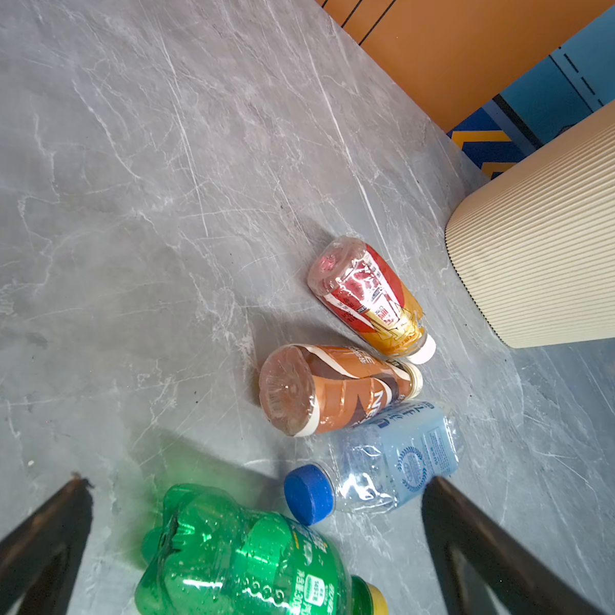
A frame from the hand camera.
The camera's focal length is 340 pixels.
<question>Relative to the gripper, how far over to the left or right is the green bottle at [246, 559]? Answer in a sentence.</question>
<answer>To line the gripper up with the green bottle at [246, 559], it needs to move 0.4 centimetres left.</answer>
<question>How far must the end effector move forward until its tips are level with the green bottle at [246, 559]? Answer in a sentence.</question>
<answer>The forward distance from the fingertips along the gripper's axis to the green bottle at [246, 559] is 4.1 centimetres.</answer>
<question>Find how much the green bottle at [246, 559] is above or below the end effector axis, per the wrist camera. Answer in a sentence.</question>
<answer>The up/down move of the end effector in its own frame that lines it up with the green bottle at [246, 559] is 10.2 centimetres down.</answer>
